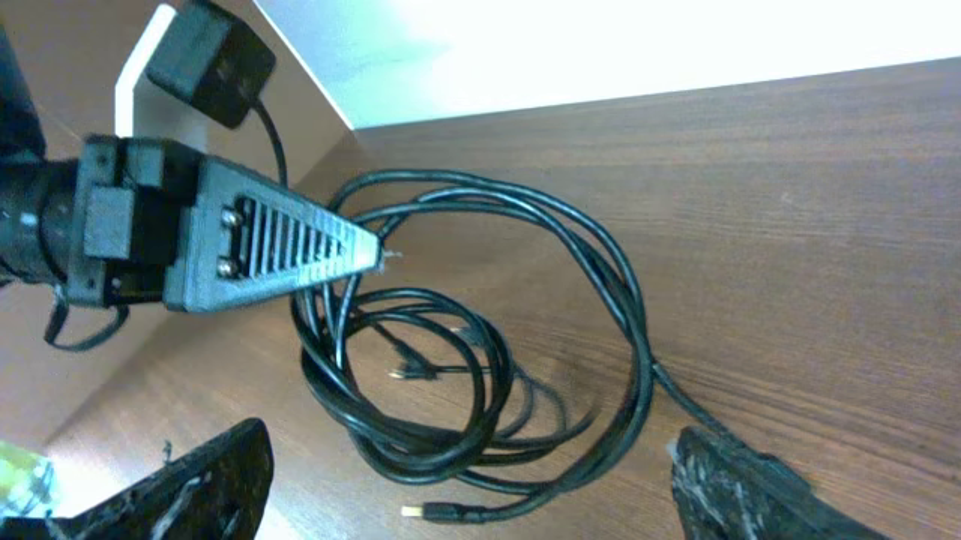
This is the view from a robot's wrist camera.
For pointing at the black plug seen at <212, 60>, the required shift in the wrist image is up.
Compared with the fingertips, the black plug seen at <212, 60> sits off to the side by 11 cm to the left.
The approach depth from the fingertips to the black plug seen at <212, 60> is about 15 cm.
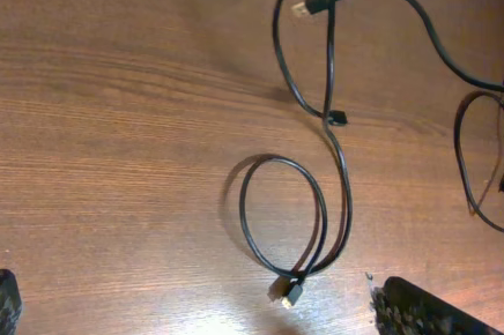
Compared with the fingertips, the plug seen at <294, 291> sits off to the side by 9 cm to the right.
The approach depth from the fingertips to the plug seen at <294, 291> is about 22 cm.
